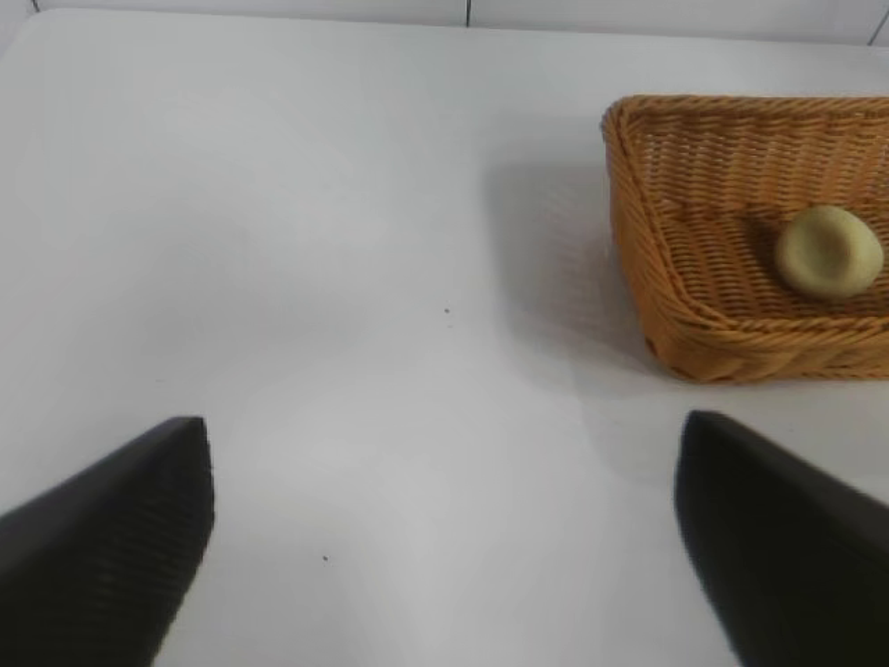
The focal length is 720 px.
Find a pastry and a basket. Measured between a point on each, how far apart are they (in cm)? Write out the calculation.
Pastry: pixel (829, 250), depth ≈ 44.7 cm
Basket: pixel (653, 266), depth ≈ 37.5 cm
Gap in the image plane ≈ 12.9 cm
Depth gap = 44.7 − 37.5 = 7.2 cm
Straight-line distance = √(gap in the image plane² + depth gap²) = √(12.9² + 7.2²) = 14.8 cm
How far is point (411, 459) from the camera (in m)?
0.392
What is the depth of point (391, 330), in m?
0.447
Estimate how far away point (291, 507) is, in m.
0.370
